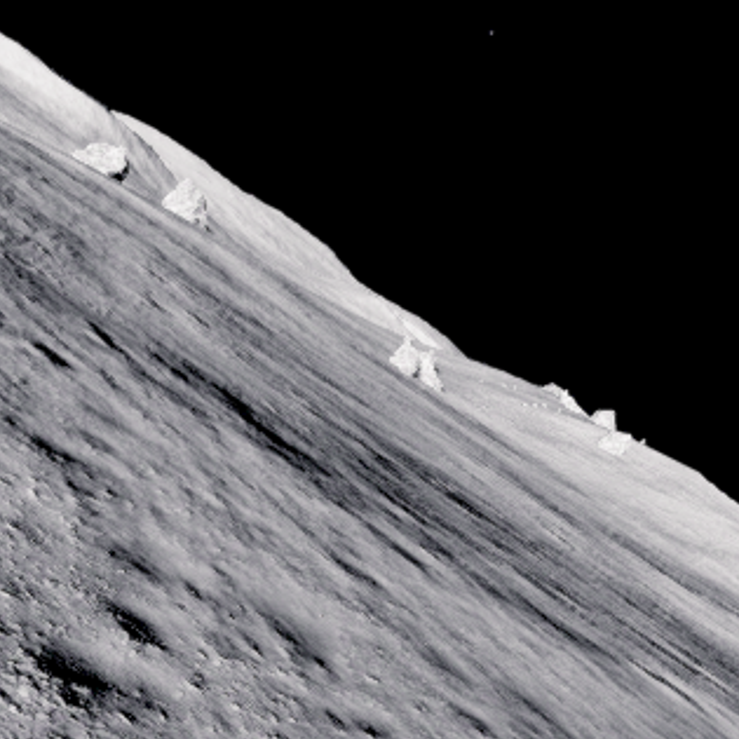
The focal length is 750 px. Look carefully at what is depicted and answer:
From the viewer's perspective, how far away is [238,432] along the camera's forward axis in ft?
48.7

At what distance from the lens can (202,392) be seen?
1644cm

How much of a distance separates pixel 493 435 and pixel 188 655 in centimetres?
6135

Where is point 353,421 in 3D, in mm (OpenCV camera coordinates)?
(-499, 1986, 26717)

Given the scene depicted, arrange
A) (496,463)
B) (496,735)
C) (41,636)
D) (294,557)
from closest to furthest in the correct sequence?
(41,636) < (496,735) < (294,557) < (496,463)

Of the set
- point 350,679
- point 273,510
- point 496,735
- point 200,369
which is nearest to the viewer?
point 350,679

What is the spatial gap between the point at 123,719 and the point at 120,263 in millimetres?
25441

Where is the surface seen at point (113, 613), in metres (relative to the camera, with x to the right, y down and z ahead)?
(-2.08, 2.03, 6.12)

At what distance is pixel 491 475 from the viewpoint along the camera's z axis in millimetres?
38122

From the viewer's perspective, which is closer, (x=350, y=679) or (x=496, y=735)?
(x=350, y=679)

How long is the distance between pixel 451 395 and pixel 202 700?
7147cm

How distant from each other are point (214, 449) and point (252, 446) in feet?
5.75

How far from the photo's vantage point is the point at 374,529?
13.8 meters

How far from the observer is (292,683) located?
6.56 meters

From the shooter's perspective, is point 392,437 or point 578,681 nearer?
point 578,681

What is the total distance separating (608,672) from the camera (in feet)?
45.1

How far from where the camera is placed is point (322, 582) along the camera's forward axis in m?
9.53

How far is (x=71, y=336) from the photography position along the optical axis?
1434 centimetres

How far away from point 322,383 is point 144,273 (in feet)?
25.7

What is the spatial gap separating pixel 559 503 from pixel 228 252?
4085cm

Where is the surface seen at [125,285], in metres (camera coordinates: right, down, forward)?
(-7.27, -2.27, 24.60)

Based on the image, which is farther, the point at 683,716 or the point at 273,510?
the point at 683,716

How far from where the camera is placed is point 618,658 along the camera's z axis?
15.5 m
